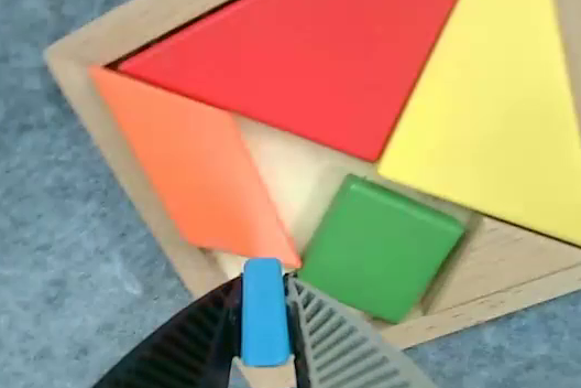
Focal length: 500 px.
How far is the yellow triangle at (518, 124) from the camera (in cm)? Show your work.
Physical span ≈ 4.9 cm
Edges: (487, 214), (557, 14)
Span in pixels = √((557 − 487)² + (214 − 14)²) = 212 px
Depth = focal length × physical span ÷ span in pixels = 500 × 4.9 ÷ 212 = 11.6 cm
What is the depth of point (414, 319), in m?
0.146
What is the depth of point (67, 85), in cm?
12.1
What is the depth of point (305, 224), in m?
0.142
